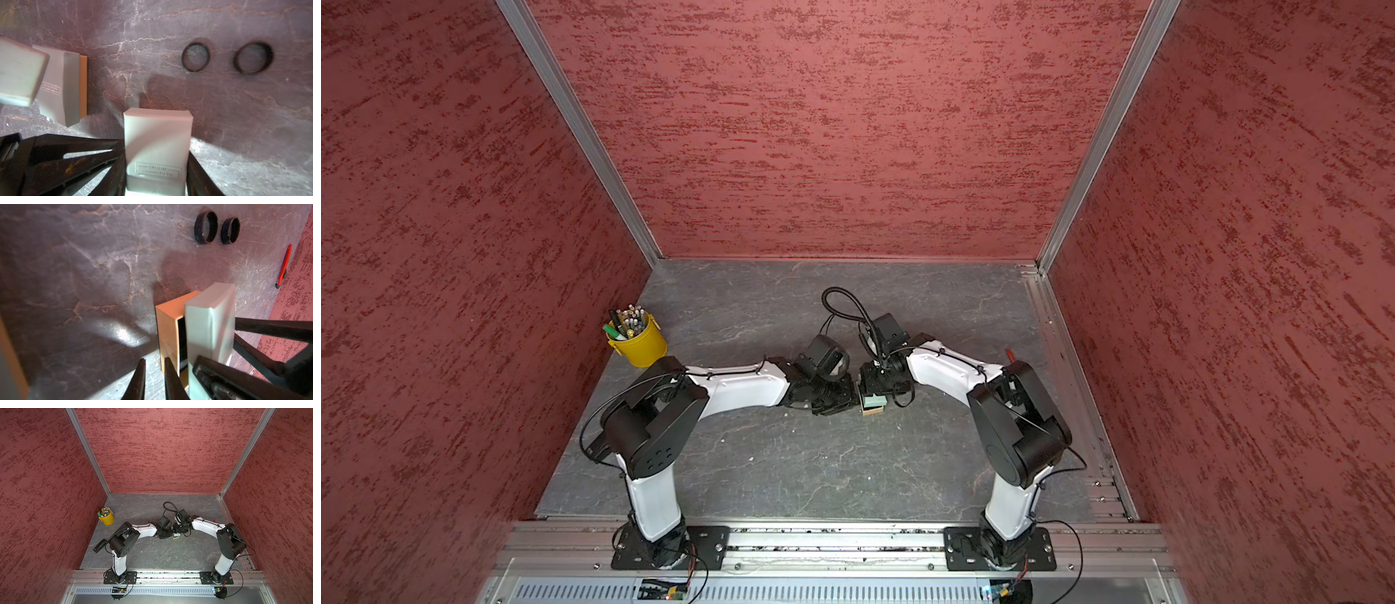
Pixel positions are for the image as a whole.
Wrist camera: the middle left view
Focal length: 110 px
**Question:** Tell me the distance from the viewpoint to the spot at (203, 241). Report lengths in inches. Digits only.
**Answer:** 3.7

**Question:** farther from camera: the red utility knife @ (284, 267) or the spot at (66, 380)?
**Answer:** red utility knife @ (284, 267)

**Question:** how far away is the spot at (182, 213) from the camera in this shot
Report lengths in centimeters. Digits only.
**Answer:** 8.1

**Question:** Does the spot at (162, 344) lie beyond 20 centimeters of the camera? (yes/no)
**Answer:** no

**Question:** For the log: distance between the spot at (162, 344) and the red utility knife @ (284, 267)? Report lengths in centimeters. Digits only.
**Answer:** 39.3

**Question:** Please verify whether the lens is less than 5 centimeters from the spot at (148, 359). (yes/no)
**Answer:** no

